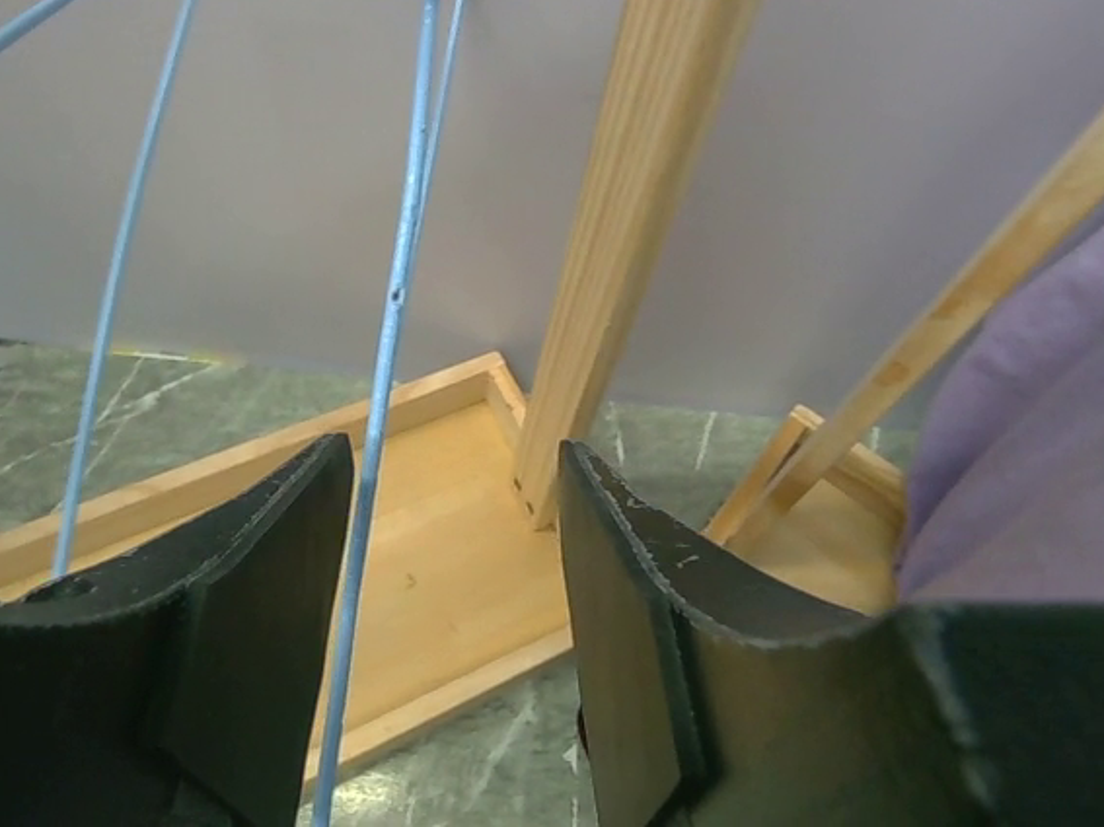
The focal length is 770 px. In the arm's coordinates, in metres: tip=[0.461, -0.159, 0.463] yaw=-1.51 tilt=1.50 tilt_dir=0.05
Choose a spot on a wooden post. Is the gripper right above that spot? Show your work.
Wooden post: pixel (643, 205)
Where the gripper would land: (405, 771)
Gap right in the picture ≈ 0.076 m
Gap up in the picture ≈ 0.157 m
Picture right, in the arm's axes = (cos(yaw), sin(yaw)) = (cos(-1.51), sin(-1.51)) = (0.061, -0.998)
Picture up, in the arm's axes = (-sin(yaw), cos(yaw)) = (0.998, 0.061)
Move = gap right * picture right + gap up * picture up = 0.076 * (0.061, -0.998) + 0.157 * (0.998, 0.061) = (0.161, -0.066) m
Target = tip + move = (0.461, -0.159) + (0.161, -0.066) = (0.622, -0.225) m
Length of the move = sqrt(0.161^2 + (-0.066)^2) = 0.174 m
Lined up (within 0.02 m)? 0.174 >= 0.02, so no
